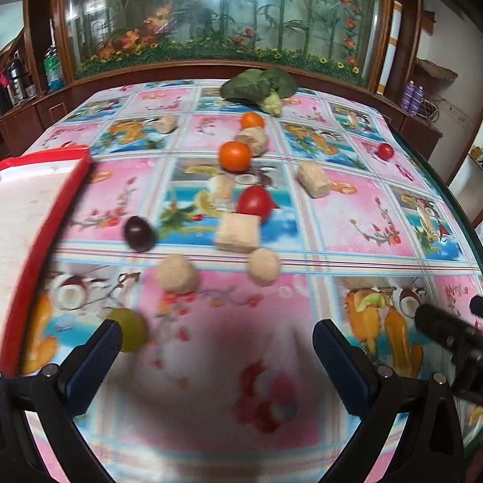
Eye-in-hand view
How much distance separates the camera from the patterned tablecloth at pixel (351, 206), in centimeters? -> around 21.1 cm
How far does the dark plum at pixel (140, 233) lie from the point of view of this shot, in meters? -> around 0.159 m
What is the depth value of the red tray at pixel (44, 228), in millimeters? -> around 148 mm
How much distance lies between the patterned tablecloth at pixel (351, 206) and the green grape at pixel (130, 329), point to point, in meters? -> around 0.232 m
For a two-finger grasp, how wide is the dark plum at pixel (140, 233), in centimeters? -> around 2.9 cm
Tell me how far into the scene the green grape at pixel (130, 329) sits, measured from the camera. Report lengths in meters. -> around 0.123 m
